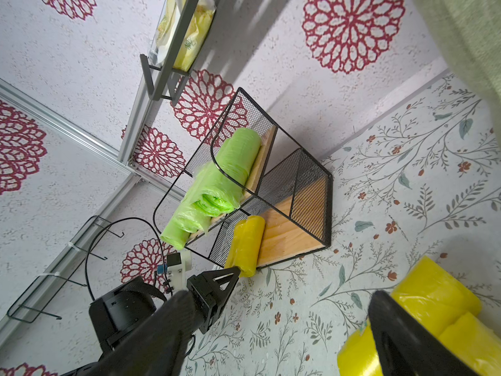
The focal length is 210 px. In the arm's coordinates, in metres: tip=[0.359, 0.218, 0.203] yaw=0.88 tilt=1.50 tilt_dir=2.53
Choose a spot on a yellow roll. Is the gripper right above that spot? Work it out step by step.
Yellow roll: pixel (431, 295)
Spot straight below the gripper: below the picture
Offset right in the picture ≈ 0.022 m
Offset up in the picture ≈ 0.050 m
Picture right, in the arm's axes = (cos(yaw), sin(yaw)) = (cos(0.88), sin(0.88)) = (0.637, 0.771)
Picture up, in the arm's axes = (-sin(yaw), cos(yaw)) = (-0.771, 0.637)
Move = offset right * picture right + offset up * picture up = 0.022 * (0.637, 0.771) + 0.050 * (-0.771, 0.637) = (-0.025, 0.049) m
New position = tip + move = (0.359, 0.218) + (-0.025, 0.049) = (0.334, 0.267) m
Distance to move = sqrt((-0.025)^2 + 0.049^2) = 0.055 m
Lined up (within 0.02 m)? 0.055 >= 0.02, so no
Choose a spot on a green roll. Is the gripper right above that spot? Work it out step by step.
Green roll: pixel (173, 235)
Spot straight below the gripper: below the picture
Offset right in the picture ≈ -0.318 m
Offset up in the picture ≈ 0.259 m
Picture right, in the arm's axes = (cos(yaw), sin(yaw)) = (cos(0.88), sin(0.88)) = (0.637, 0.771)
Picture up, in the arm's axes = (-sin(yaw), cos(yaw)) = (-0.771, 0.637)
Move = offset right * picture right + offset up * picture up = -0.318 * (0.637, 0.771) + 0.259 * (-0.771, 0.637) = (-0.402, -0.080) m
New position = tip + move = (0.359, 0.218) + (-0.402, -0.080) = (-0.043, 0.138) m
Distance to move = sqrt((-0.402)^2 + (-0.080)^2) = 0.410 m
Lined up (within 0.02 m)? 0.410 >= 0.02, so no
